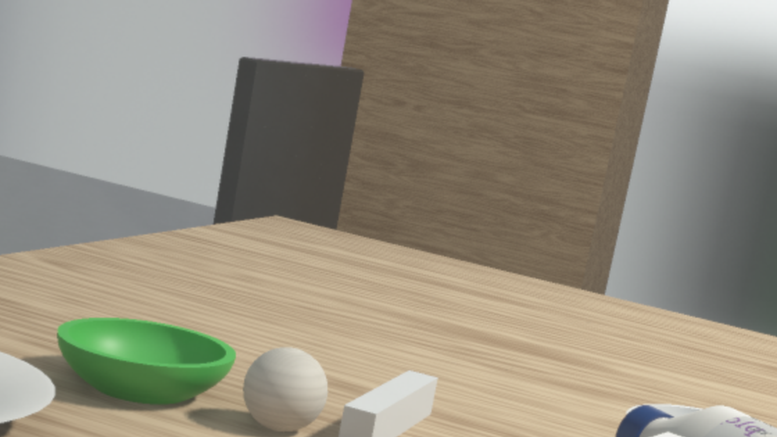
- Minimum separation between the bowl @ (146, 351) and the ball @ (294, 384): 13 millimetres
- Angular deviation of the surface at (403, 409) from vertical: 0 degrees
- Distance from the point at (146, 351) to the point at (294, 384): 111 millimetres
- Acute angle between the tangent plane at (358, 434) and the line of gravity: 0 degrees
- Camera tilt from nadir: 82 degrees
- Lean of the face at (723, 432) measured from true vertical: 56 degrees
